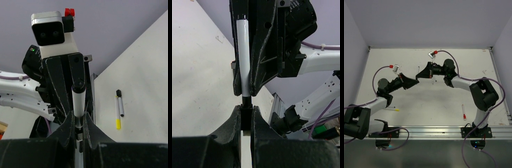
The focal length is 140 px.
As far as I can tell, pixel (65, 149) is 41 mm from the camera.
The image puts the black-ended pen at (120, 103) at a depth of 452 mm.
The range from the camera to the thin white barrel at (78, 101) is 103 mm.
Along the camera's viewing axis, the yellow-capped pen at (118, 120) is 421 mm out.
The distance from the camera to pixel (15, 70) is 735 mm.
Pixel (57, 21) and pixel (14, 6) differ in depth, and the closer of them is pixel (57, 21).
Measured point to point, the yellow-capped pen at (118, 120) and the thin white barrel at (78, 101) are 350 mm apart.
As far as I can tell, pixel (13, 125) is 1119 mm from the camera.
